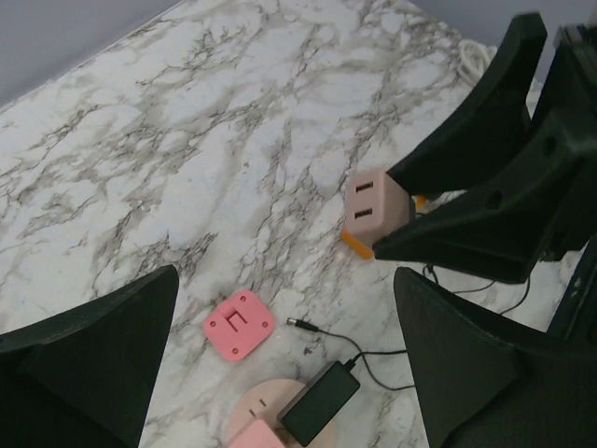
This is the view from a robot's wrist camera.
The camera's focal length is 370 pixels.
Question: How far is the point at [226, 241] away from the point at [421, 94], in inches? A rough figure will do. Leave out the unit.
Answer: 15

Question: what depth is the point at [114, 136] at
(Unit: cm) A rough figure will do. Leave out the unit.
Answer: 48

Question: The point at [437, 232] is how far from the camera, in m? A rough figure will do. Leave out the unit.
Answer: 0.19

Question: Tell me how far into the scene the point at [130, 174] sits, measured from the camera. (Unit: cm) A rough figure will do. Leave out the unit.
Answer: 46

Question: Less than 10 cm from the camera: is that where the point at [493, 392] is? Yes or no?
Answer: Yes.

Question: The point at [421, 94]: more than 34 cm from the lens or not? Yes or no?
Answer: Yes.

